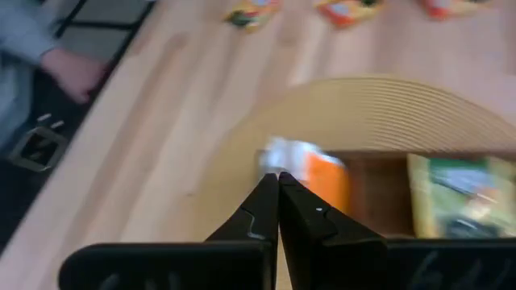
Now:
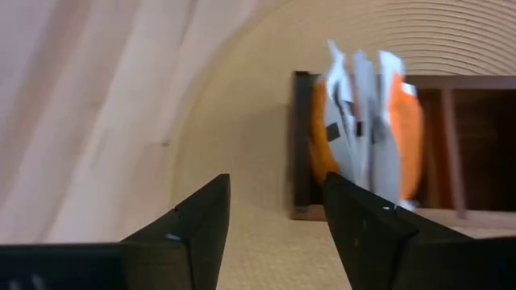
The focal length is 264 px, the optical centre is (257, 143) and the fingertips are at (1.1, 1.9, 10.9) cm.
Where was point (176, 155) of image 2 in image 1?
[196, 202]
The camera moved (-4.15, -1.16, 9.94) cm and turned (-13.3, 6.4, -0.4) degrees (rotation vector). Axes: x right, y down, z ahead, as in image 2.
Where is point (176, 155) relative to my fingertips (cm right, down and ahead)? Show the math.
Same point in image 1: (196, 202)
Lens distortion: small
Corrected for the turn = (196, 202) rotated by (13.3, -6.4, 0.4) degrees = (166, 140)
Disparity in y = 140 - 155 = -15 px
Pixels from centre = 140 - 143 = -3 px
Depth = (focal length * move down - pixels from centre * move ahead) / disparity = (264 * (-1.16) - (-3) * 9.94) / (-15) = (-306.24 - (-29.82)) / (-15) = -276.42 / (-15) = 18.4 cm
Right of the camera = (x - centre x) * depth / focal length = (176 - 257) * 18.4 / 264 = -5.6 cm
Down from the camera = (y - centre y) * depth / focal length = (155 - 143) * 18.4 / 264 = 0.8 cm
From the fingertips = (right, down, depth) - fingertips = (-5.6, 0.8, 18.4) - (1.1, 1.9, 10.9) = (-6.7, -1.1, 7.5) cm
Is that point where the fingertips would close? no
